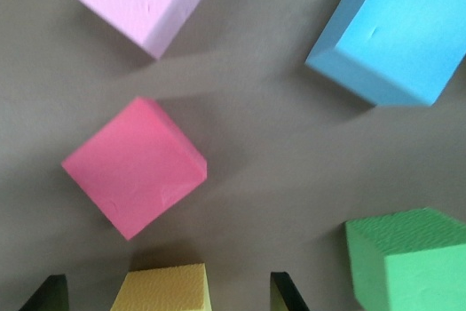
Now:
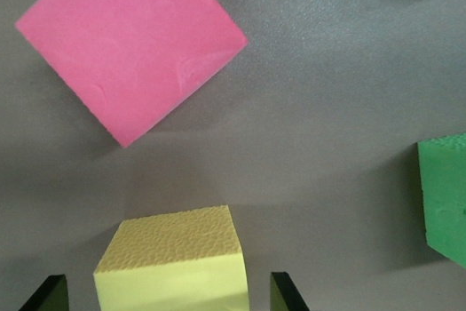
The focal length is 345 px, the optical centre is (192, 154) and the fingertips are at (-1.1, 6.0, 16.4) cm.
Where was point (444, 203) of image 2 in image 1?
[360, 269]
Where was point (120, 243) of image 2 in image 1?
[125, 294]
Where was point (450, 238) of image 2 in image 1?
[365, 296]
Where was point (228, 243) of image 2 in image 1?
[196, 300]
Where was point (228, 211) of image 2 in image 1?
[204, 270]
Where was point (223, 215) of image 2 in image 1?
[199, 274]
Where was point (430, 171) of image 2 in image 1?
[353, 244]
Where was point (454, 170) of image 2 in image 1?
[362, 248]
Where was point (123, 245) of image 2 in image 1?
[127, 296]
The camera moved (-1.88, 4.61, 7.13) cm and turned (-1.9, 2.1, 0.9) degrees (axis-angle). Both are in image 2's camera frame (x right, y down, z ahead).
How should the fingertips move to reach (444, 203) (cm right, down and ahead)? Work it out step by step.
Same point in image 1: (360, 269)
Lens distortion: small
With the camera's turn undone = (360, 269) rotated by (1.9, -2.1, -0.9) degrees = (345, 252)
Parallax in x = 345 − 444 = -99 px
Pixels from centre = 345 − 192 = 153 px
Depth = (focal length × move right − pixels from centre × move ahead) / parallax = (345 × (-1.88) − 153 × 7.13) / (-99) = (-648.6 − 1090.89) / (-99) = -1739.49 / (-99) = 17.6 cm
Right of the camera ≈ 13.1 cm
Down from the camera ≈ 2.5 cm
Offset = (right, down, depth) − fingertips = (13.1, 2.5, 17.6) − (-1.1, 6.0, 16.4) = (14.2, -3.5, 1.2) cm
Between the fingers? no
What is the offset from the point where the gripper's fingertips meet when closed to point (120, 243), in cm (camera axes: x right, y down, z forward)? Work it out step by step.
Same point in image 1: (125, 294)
Lens distortion: small
With the camera's turn undone = (125, 294) rotated by (1.9, -2.1, -0.9) degrees = (115, 283)
Parallax in y = 283 − 243 = 40 px
Pixels from centre = 283 − 154 = 129 px
Depth = (focal length × move down − pixels from centre × move ahead) / parallax = (345 × 4.61 − 129 × 7.13) / 40 = (1590.45 − 919.77) / 40 = 670.68 / 40 = 16.8 cm
Right of the camera = (x − centre x) × depth / focal length = (120 − 192) × 16.8 / 345 = -3.5 cm
Down from the camera = (y − centre y) × depth / focal length = (243 − 154) × 16.8 / 345 = 4.3 cm
Offset = (right, down, depth) − fingertips = (-3.5, 4.3, 16.8) − (-1.1, 6.0, 16.4) = (-2.4, -1.7, 0.4) cm
Between the fingers? maybe
